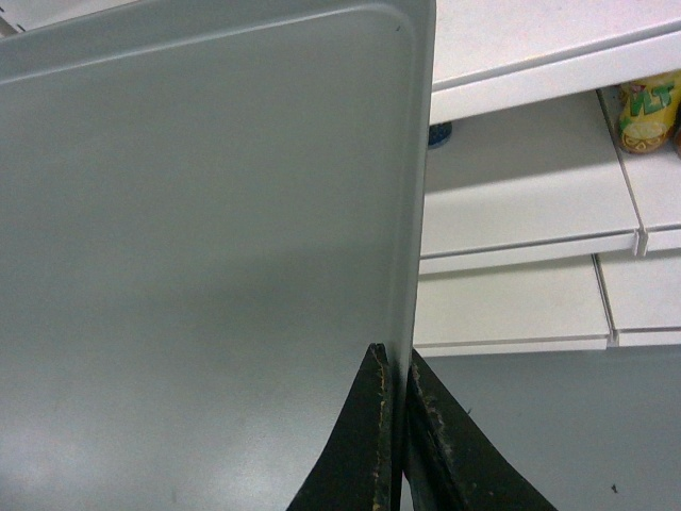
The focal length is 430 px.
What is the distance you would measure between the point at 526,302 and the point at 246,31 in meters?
0.718

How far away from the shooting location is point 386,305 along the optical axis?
10.9 centimetres

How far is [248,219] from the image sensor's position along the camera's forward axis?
0.134m

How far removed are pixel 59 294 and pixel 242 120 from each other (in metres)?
0.087

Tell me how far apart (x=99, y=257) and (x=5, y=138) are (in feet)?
0.356

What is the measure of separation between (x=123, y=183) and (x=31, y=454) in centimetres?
9.3

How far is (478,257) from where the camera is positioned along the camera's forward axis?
60.5 centimetres

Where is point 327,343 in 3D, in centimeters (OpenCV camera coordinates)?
(-0.6, 2.1, 10.9)

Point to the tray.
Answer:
(202, 235)

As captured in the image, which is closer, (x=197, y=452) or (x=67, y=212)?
(x=197, y=452)

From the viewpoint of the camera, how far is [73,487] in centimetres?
11.4

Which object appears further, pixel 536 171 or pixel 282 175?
pixel 536 171

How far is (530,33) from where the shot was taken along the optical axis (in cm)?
34.6

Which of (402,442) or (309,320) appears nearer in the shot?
(402,442)

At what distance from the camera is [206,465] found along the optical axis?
10.6 centimetres

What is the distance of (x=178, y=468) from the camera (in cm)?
10.8

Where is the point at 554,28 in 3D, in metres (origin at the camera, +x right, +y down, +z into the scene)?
(0.166, -0.188, 0.339)

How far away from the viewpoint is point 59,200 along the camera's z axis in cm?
16.6
